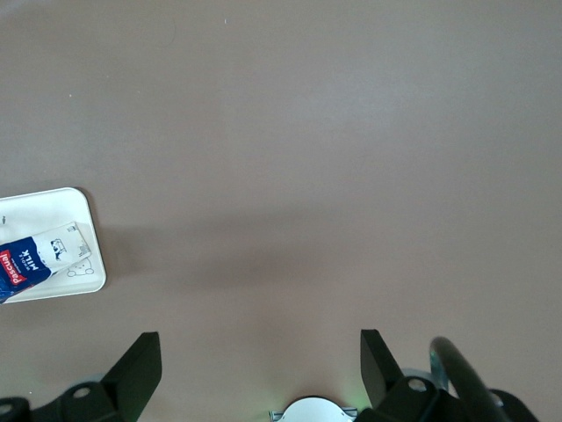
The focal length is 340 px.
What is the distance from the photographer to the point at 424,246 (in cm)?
63.8

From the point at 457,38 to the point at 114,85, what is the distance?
2.019 ft

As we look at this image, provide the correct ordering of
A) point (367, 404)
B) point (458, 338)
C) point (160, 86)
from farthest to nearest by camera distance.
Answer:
point (367, 404) > point (458, 338) > point (160, 86)

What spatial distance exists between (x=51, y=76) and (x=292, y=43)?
0.459 meters

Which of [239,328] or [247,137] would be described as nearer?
[247,137]

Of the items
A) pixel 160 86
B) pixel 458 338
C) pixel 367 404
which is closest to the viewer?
pixel 160 86

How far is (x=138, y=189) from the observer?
66.3 centimetres

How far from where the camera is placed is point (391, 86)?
59.2 centimetres

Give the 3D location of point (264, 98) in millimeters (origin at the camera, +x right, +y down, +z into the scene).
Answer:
(-33, -205, 614)

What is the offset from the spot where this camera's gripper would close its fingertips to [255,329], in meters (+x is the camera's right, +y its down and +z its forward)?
(-0.045, 0.180, 0.533)

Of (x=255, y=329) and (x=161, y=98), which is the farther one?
(x=255, y=329)

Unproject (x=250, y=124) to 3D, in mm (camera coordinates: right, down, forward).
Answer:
(-60, -161, 623)

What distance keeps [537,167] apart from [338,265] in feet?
1.296

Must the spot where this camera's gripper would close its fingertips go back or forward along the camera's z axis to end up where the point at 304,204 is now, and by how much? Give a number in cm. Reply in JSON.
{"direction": "forward", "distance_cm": 47.9}

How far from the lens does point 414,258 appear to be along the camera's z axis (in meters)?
0.644

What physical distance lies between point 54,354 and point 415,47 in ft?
3.159

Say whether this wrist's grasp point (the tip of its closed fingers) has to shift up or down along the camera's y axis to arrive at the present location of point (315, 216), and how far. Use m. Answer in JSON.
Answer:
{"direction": "up", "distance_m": 0.052}

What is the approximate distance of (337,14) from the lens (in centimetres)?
57.9

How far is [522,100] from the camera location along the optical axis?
57.9 centimetres

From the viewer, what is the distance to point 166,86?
0.623 m

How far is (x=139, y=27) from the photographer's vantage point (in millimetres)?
609

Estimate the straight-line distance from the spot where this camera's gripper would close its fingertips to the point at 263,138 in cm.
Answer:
50.3

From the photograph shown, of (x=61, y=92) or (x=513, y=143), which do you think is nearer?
(x=513, y=143)

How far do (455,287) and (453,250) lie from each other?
0.242ft

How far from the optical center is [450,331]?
664 mm

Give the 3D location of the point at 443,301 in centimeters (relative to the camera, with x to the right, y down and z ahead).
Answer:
(31.0, 17.2, 65.4)

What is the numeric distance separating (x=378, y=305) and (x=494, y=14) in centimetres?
54.7
